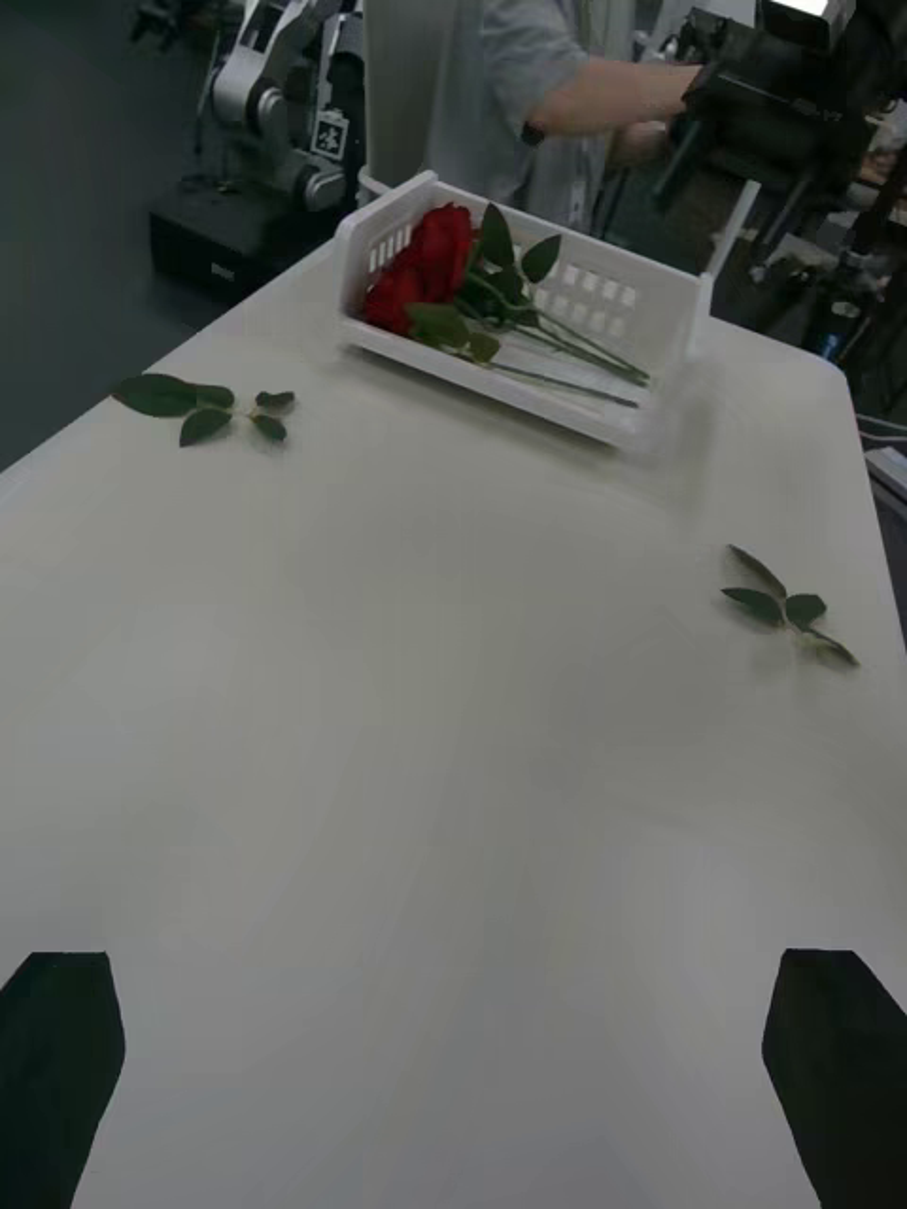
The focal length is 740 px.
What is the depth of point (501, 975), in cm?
38.0
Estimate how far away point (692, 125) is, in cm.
49.0
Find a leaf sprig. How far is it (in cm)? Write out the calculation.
Position in the image: (203, 412)
Edges: (124, 404), (285, 426)
Span in pixels = √((285 - 124)² + (426 - 404)²) = 162 px
Actual span ≈ 13.5 cm
Distance = focal length · actual span / span in pixels = 740 · 13.5 / 162 = 61.7 cm
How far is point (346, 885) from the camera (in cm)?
39.4
